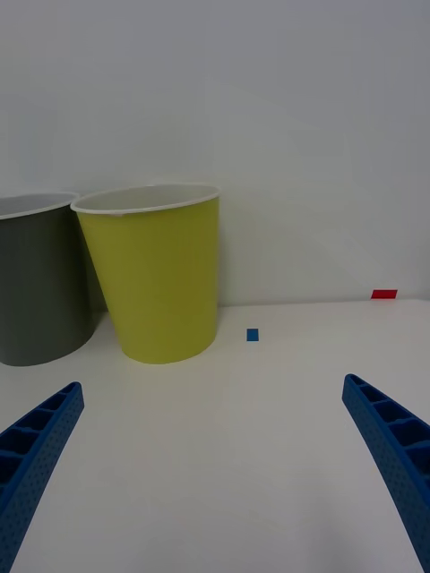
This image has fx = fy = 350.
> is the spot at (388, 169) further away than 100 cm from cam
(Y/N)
N
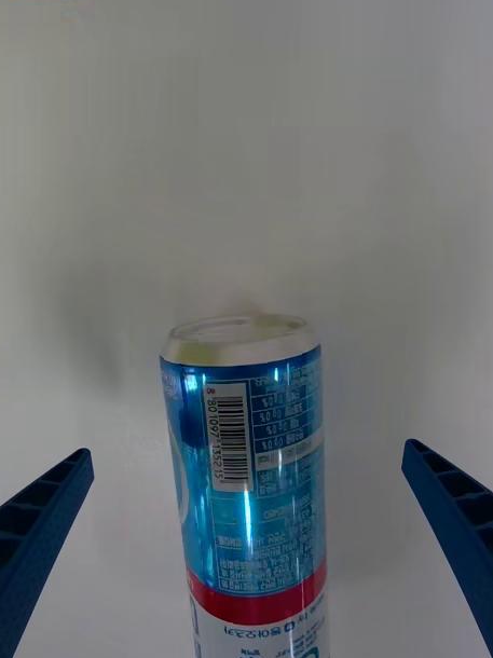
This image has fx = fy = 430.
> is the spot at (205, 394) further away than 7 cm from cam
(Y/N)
Y
